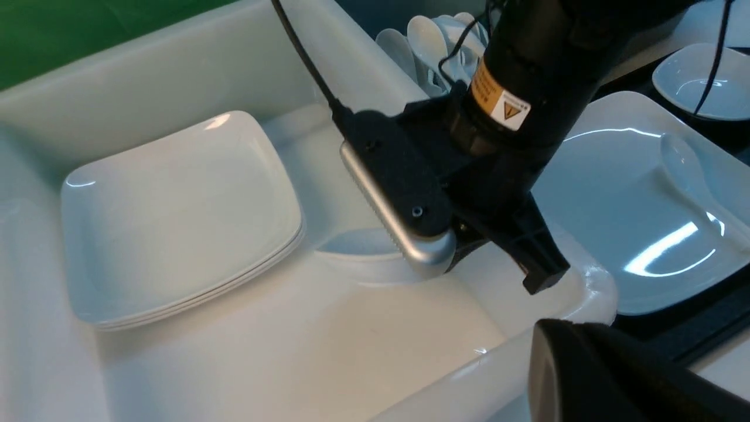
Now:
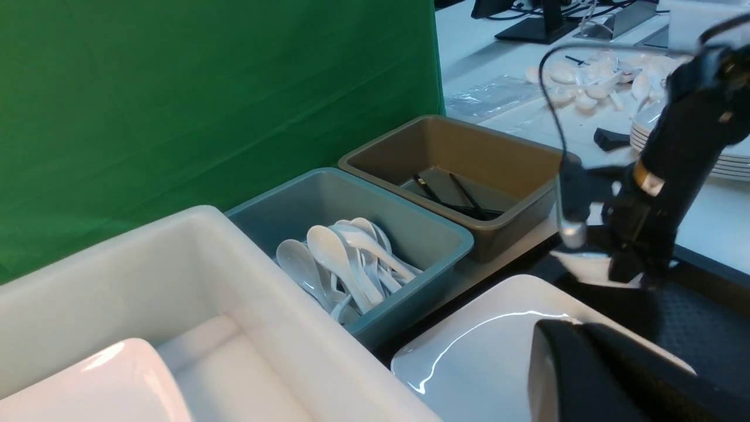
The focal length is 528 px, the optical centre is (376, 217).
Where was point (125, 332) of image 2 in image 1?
[229, 106]
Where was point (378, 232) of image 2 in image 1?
[482, 31]
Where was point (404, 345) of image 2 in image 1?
hidden
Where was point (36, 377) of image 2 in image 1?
[154, 134]
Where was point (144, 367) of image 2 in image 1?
[248, 136]
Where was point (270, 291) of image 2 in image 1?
[371, 71]
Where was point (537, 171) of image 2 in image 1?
out of view
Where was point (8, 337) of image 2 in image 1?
[129, 93]
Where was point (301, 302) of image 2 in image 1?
[401, 83]
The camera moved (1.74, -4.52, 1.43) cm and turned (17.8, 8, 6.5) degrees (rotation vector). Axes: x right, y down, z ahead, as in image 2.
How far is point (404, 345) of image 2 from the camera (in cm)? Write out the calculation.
Match in image 1: hidden, so can't triangulate
Depth by eye ~ 59.5 cm
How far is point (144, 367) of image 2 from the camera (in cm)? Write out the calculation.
Match in image 1: (248, 136)
Lens distortion: small
With the camera's turn undone = (248, 136) rotated by (-17.8, -8, -6.5) degrees = (166, 322)
Parallax in y = 322 - 367 = -45 px
Pixels from centre = 322 - 217 = 105 px
Depth = (focal length * move down - pixels from centre * move ahead) / parallax = (528 * (-4.52) - 105 * 1.43) / (-45) = (-2386.56 - 150.15) / (-45) = -2536.71 / (-45) = 56.4 cm
